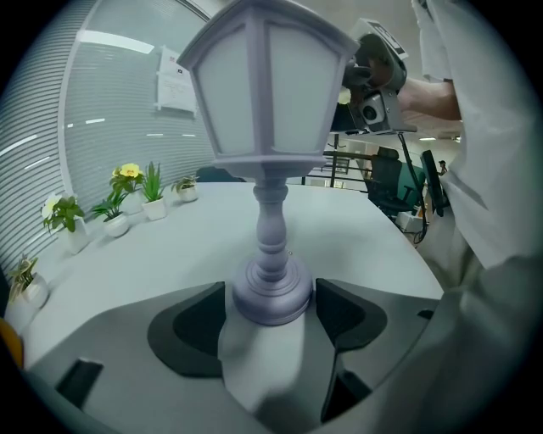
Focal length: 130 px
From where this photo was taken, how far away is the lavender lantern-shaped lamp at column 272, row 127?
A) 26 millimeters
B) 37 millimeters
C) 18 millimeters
B) 37 millimeters

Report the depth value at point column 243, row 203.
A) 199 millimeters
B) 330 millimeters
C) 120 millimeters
B) 330 millimeters

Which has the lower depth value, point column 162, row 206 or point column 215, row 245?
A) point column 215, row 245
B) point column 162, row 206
A) point column 215, row 245

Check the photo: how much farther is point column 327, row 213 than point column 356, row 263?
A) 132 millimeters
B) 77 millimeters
A) 132 millimeters

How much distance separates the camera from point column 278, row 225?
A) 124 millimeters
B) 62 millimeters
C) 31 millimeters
B) 62 millimeters

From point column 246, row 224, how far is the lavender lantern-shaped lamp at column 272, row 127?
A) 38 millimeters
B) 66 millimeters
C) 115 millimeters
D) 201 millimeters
D) 201 millimeters

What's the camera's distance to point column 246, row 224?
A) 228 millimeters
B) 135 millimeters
A) 228 millimeters

